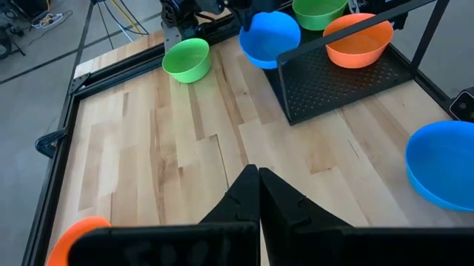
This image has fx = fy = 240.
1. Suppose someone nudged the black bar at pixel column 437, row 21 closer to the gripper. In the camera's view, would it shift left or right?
Left.
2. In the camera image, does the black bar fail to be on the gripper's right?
No.
